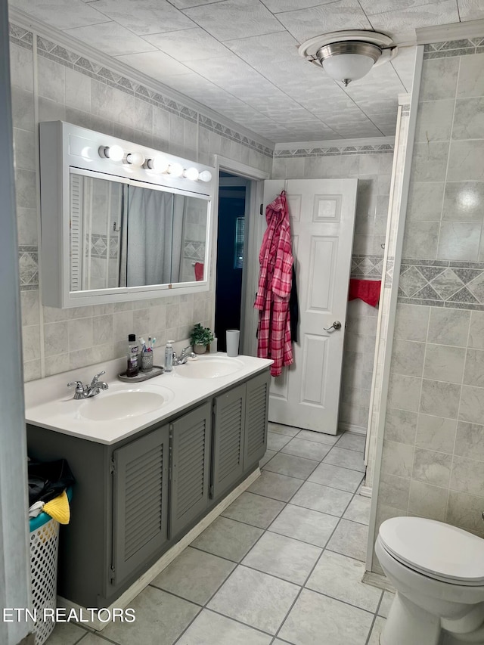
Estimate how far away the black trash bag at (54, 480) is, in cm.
186.5
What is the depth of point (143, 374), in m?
2.631
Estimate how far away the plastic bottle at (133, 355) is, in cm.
260.4
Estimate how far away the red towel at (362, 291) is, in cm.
393.0
